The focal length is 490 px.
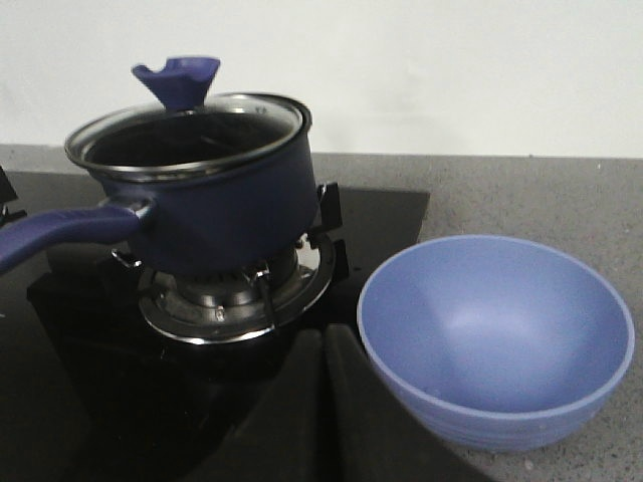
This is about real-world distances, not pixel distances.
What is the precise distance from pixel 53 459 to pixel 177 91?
0.859 feet

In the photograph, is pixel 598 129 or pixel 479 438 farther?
pixel 598 129

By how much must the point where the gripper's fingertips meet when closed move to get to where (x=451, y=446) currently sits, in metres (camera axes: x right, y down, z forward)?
(0.075, 0.097, 0.178)

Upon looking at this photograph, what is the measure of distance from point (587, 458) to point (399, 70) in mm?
442

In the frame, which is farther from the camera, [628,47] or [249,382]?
[628,47]

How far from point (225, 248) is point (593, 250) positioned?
1.036ft

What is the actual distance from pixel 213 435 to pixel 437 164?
1.343 feet

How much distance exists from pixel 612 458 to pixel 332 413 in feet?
0.870

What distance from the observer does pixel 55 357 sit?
0.401m

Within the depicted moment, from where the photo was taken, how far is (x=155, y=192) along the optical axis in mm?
319

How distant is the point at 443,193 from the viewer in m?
0.544

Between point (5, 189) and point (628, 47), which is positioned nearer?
point (628, 47)

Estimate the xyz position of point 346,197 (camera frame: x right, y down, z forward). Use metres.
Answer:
(0.023, -0.037, 0.553)

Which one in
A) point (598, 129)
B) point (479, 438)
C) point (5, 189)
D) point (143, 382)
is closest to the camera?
point (479, 438)

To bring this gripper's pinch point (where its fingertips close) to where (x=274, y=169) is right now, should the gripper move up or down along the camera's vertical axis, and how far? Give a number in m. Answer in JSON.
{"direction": "up", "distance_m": 0.074}

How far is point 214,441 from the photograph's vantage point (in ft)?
1.034

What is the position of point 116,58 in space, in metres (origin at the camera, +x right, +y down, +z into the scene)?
(-0.283, -0.232, 0.670)

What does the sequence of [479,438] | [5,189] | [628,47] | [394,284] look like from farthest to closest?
[5,189] > [628,47] > [394,284] > [479,438]

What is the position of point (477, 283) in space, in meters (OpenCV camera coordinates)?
(0.111, 0.039, 0.358)

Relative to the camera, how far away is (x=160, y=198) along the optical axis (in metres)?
0.321

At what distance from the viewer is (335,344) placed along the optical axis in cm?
10.2

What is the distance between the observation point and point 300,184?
0.369m

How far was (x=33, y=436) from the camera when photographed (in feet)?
1.106

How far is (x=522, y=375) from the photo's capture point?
0.324 meters

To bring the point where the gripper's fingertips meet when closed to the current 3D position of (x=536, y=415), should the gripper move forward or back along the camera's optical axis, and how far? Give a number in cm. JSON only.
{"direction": "forward", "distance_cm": 10.9}

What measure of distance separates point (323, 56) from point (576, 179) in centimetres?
32.0

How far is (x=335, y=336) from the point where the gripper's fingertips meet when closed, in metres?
0.014
